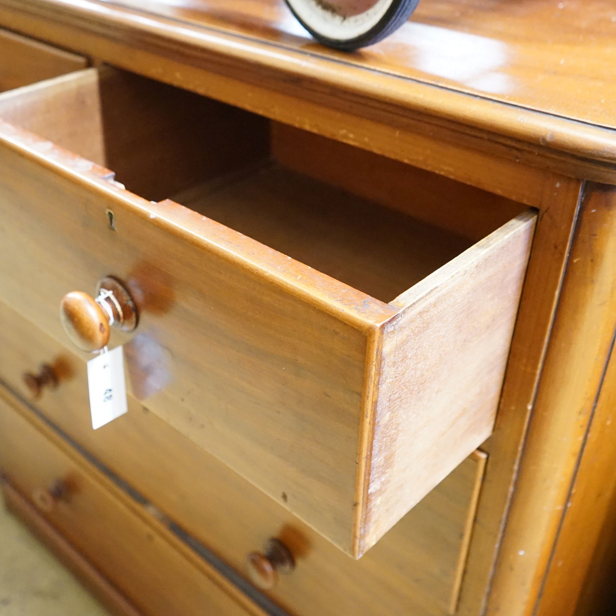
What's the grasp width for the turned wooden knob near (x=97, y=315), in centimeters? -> about 4.7 centimeters
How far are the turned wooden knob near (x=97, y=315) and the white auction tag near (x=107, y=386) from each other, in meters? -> about 0.098 meters
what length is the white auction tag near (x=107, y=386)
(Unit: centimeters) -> about 6.4 centimeters
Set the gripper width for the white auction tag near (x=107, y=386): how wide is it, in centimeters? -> about 3.2 centimeters
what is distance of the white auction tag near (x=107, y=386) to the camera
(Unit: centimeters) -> about 92.9 centimeters
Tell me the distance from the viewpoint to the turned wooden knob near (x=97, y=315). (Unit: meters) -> about 0.853 meters
